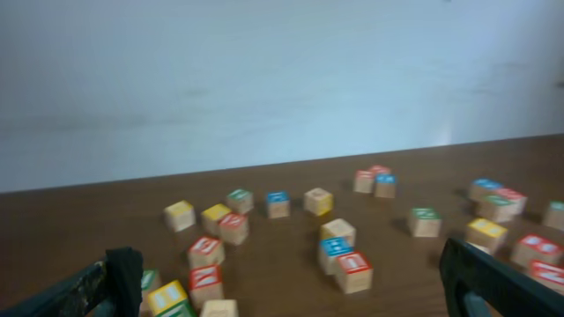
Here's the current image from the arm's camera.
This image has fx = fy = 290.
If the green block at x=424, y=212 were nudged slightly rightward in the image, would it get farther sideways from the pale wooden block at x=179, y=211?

yes

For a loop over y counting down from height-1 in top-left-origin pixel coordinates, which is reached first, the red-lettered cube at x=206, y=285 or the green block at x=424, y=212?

the red-lettered cube

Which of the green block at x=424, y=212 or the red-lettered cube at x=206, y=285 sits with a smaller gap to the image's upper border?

the green block

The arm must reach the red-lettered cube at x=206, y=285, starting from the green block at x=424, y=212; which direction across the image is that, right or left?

left

